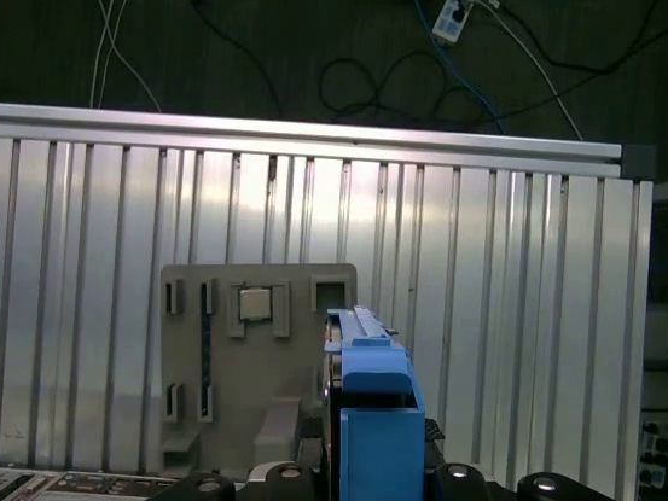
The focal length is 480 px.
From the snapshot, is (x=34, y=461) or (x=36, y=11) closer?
(x=34, y=461)

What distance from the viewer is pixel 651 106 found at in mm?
1370

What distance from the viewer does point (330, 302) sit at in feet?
1.64

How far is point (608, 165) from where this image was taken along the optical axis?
1.707 ft

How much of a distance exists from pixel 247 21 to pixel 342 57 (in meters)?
0.29

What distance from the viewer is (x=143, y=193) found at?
518 mm

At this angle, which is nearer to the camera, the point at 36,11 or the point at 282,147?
the point at 282,147

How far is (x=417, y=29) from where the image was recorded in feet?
4.46

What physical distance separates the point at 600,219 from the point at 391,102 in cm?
93.2

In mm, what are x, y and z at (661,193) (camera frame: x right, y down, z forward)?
(892, -155, 1295)

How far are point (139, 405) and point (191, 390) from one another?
2.46 inches

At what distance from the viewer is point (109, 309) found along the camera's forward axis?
514mm

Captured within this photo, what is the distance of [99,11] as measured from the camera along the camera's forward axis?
1.38 metres

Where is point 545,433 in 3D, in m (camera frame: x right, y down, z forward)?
(0.229, 0.199, 0.513)

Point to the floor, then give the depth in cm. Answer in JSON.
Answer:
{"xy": [254, 33], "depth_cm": 136.5}

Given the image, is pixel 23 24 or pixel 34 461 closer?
pixel 34 461

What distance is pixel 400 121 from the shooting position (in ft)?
4.47

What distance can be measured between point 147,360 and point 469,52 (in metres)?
1.24
